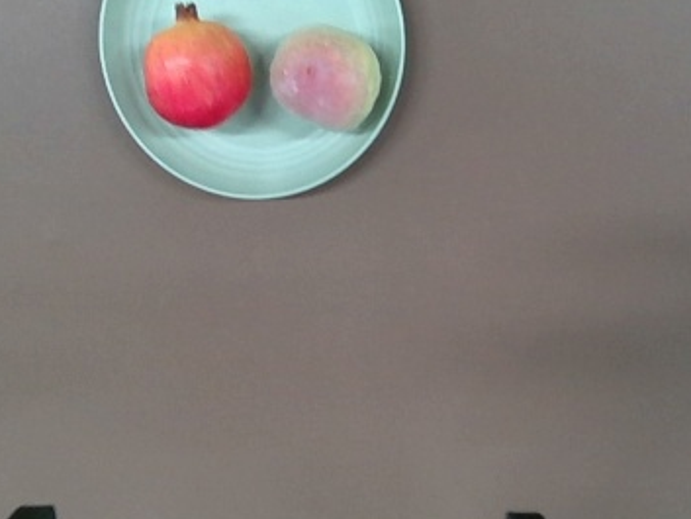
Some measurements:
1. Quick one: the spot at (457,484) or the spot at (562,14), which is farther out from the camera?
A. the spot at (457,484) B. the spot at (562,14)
A
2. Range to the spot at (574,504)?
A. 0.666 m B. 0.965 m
A
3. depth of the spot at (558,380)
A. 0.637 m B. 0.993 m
A
